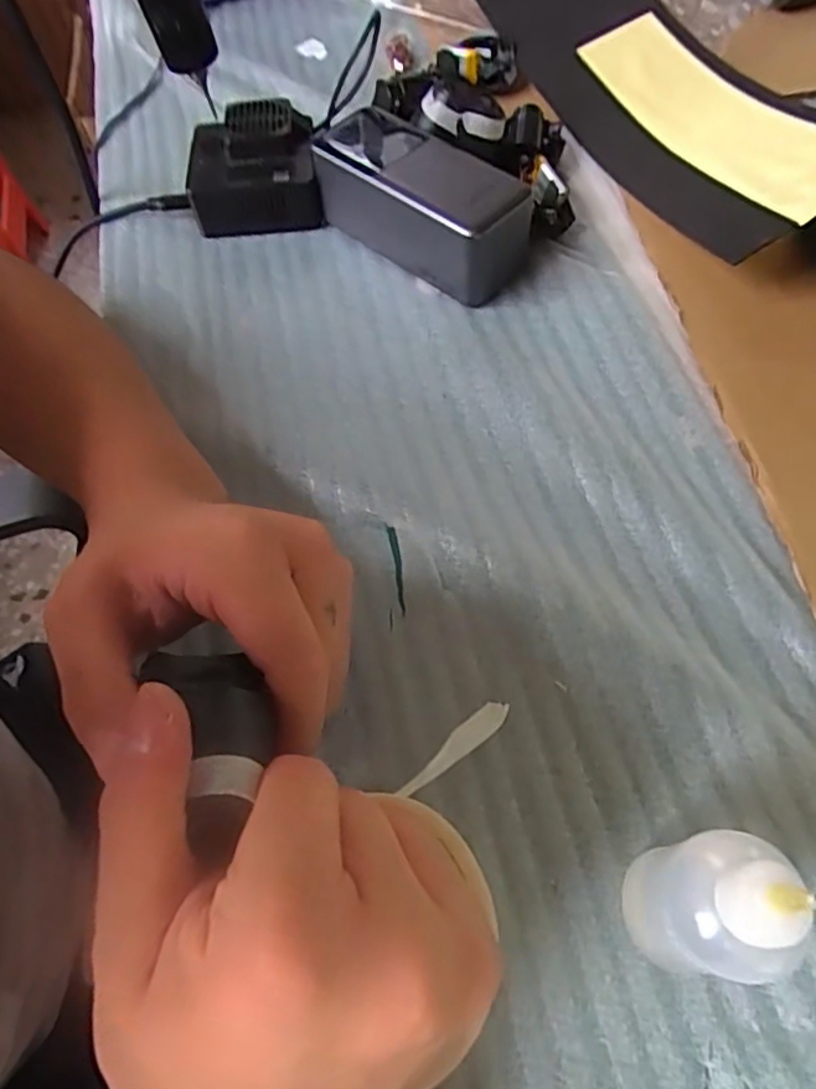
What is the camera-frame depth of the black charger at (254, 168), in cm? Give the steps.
Edge pixels: (185, 185), (319, 184)
Real size parallel to the image plane ~ 8.3 cm
Apparent size = sqrt((319 - 185)**2 + (185 - 184)**2) = 134 px
Focal length ~ 690 px
Distance = focal length * real size / apparent size = 690 * 8.3 / 134 = 42.7 cm
